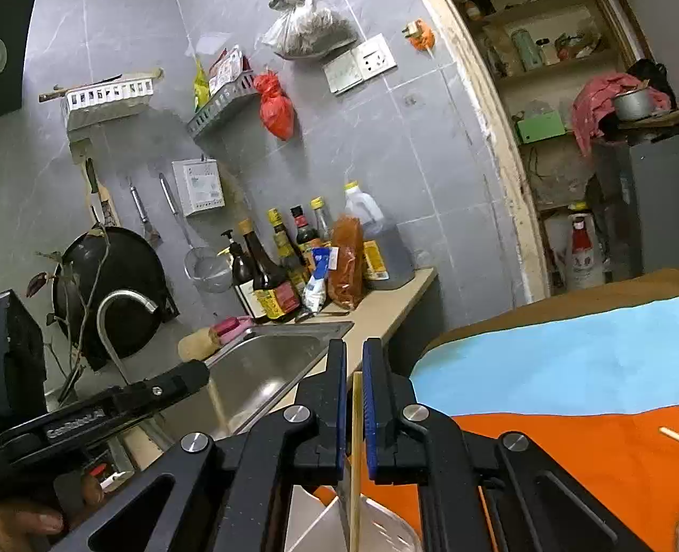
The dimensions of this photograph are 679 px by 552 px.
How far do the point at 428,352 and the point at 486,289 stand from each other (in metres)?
0.338

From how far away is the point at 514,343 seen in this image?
354 millimetres

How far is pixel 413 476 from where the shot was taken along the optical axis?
2.69 inches

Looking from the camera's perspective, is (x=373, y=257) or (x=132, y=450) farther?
(x=373, y=257)

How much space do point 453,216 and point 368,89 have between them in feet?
1.121

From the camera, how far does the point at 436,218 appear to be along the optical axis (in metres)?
0.702

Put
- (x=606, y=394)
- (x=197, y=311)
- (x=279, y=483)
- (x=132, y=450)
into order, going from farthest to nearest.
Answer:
(x=197, y=311) → (x=132, y=450) → (x=606, y=394) → (x=279, y=483)

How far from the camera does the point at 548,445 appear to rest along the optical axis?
214mm

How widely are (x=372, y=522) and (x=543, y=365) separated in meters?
0.261

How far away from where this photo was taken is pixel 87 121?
23.06 inches

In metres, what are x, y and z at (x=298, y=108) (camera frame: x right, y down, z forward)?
(-0.106, -0.429, 0.762)

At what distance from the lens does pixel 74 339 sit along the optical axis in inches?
19.21

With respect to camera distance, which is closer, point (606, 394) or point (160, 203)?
point (606, 394)

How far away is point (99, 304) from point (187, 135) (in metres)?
0.581

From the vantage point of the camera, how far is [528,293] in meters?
0.657

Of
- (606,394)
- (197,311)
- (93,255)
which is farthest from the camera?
(197,311)

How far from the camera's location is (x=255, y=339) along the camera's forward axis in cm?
79.4

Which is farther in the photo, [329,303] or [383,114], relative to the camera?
[329,303]

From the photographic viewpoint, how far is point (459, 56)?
1.704ft

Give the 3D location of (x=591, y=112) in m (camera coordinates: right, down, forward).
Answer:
(1.162, -0.747, 1.043)

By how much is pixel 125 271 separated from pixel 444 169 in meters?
0.747

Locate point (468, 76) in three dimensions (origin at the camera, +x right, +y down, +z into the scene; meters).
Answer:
(0.256, -0.397, 0.531)

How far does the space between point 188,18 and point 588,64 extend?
1949 millimetres
